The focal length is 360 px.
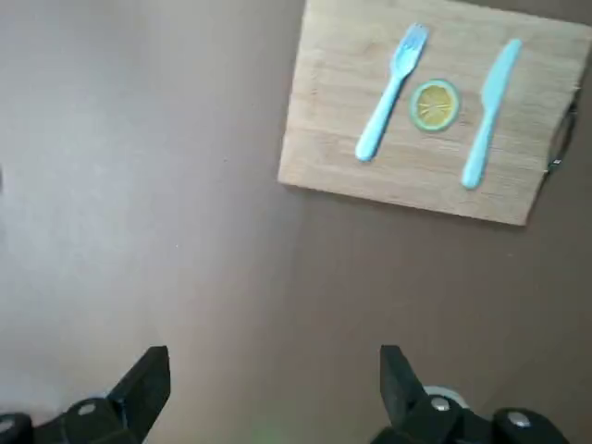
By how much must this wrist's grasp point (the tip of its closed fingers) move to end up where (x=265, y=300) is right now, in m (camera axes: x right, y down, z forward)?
(-0.038, 0.059, 0.375)

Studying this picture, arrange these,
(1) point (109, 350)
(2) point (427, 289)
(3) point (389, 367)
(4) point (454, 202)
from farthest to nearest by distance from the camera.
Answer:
(1) point (109, 350)
(2) point (427, 289)
(4) point (454, 202)
(3) point (389, 367)

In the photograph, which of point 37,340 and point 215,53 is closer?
point 215,53

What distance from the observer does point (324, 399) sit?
0.575m

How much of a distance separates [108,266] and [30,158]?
0.182m

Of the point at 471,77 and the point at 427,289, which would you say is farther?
the point at 427,289

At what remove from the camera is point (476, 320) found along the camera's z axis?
52.3cm

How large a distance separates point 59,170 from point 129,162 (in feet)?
0.333

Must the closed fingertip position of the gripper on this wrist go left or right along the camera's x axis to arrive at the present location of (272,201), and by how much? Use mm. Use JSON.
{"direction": "left", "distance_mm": 25}

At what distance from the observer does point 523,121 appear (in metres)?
0.435

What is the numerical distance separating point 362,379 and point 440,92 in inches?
16.91

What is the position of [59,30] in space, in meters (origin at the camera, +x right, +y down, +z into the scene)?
(-0.295, -0.239, 0.442)

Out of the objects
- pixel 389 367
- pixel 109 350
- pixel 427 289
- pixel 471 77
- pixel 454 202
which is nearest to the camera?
pixel 389 367

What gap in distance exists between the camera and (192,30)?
17.08 inches

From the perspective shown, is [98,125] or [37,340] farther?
[37,340]

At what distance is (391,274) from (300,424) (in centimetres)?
30.3

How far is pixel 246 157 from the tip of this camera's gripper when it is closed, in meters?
0.353

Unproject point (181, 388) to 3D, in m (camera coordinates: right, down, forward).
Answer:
(-0.189, 0.271, 0.583)

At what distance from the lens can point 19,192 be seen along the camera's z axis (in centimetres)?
50.4

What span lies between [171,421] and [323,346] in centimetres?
29.8

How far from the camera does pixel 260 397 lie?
58.0 cm

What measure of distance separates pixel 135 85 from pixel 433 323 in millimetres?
526

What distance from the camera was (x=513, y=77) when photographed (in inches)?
16.56

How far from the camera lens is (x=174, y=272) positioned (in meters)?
0.525

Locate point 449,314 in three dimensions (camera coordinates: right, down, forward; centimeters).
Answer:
(22.3, 13.4, 52.3)

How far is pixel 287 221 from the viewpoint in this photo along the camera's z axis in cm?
49.5

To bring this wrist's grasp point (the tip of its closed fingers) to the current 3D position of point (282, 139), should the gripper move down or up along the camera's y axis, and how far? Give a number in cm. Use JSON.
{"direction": "up", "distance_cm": 16.4}
